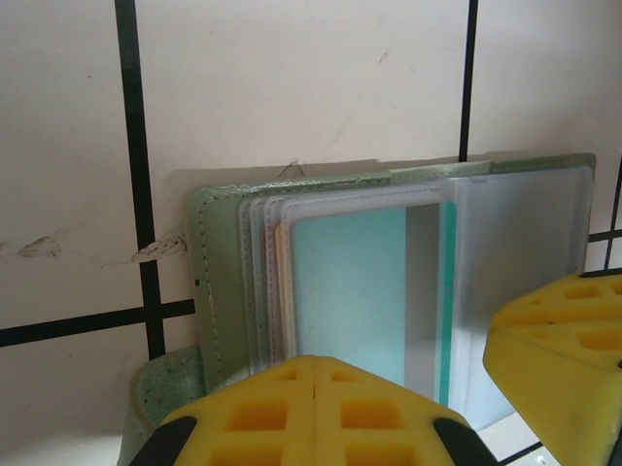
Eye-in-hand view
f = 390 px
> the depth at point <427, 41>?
11.3 cm
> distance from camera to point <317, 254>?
10.1 cm
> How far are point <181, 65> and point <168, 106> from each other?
1.0 cm
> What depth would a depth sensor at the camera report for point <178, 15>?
8.3 cm
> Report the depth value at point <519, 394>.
10.7 cm
